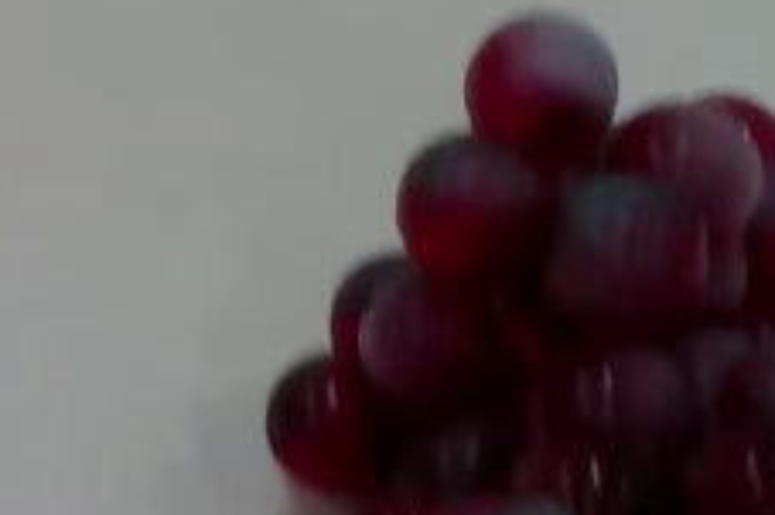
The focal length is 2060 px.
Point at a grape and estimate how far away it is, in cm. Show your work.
Position in the image: (541, 76)
Endpoints: (514, 148), (575, 26)
Span in pixels = sqrt((575 - 514)^2 + (148 - 26)^2) = 136 px
True span: about 1.9 cm
Depth = focal length * true span / span in pixels = 2060 * 1.9 / 136 = 28.8 cm
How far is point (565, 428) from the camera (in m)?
0.253
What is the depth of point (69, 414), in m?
0.317
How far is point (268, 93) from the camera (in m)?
0.392
